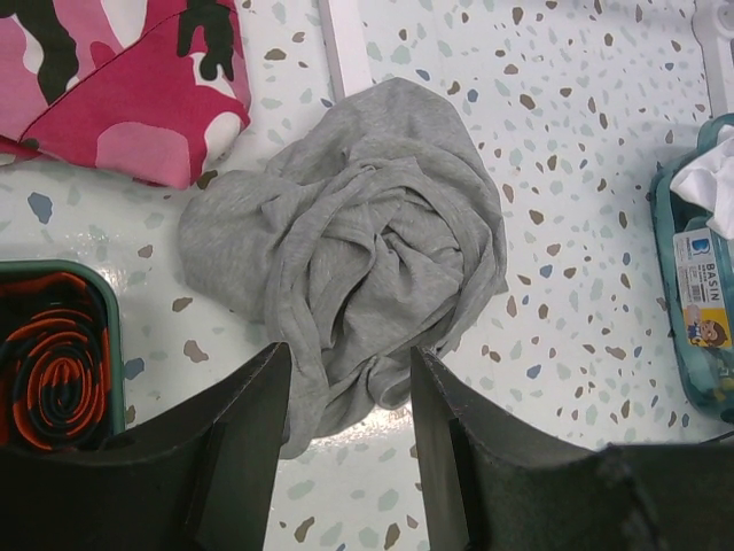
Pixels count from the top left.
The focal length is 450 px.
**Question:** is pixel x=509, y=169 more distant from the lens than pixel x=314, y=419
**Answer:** Yes.

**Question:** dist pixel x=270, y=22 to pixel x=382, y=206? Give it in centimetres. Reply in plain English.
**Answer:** As the crow flies, pixel x=270, y=22 to pixel x=382, y=206 is 19.4 centimetres.

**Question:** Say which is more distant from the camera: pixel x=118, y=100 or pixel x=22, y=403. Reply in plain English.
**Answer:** Out of pixel x=118, y=100 and pixel x=22, y=403, the one further from the camera is pixel x=118, y=100.

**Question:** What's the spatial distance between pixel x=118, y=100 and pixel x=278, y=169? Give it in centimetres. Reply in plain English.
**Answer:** The distance from pixel x=118, y=100 to pixel x=278, y=169 is 11.1 centimetres.

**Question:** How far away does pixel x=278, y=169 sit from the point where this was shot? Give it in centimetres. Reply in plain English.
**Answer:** Seen from the camera, pixel x=278, y=169 lies at a depth of 32.8 centimetres.

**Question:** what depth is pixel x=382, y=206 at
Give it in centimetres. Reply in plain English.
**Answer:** The distance from the camera to pixel x=382, y=206 is 33.4 centimetres.

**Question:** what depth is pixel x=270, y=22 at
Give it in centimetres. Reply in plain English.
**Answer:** In camera coordinates, pixel x=270, y=22 has a depth of 37.7 centimetres.

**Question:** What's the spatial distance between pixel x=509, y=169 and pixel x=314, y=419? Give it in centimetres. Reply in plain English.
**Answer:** A string stretched from pixel x=509, y=169 to pixel x=314, y=419 would measure 31.3 centimetres.

